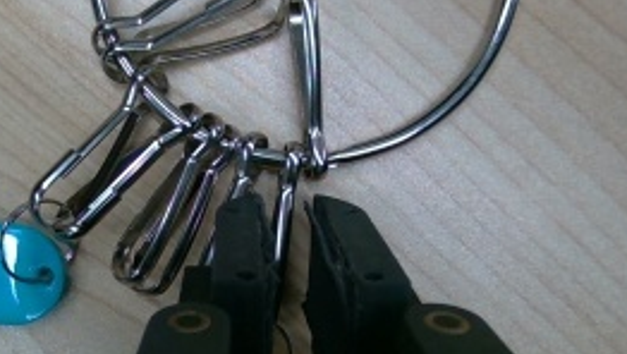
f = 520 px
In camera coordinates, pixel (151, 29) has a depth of 0.108 meters.
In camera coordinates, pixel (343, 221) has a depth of 0.088 meters.
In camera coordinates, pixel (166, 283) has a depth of 0.108 meters.
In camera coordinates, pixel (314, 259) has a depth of 0.087 meters.
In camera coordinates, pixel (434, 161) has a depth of 0.116 meters.
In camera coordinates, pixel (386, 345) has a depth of 0.075 meters.
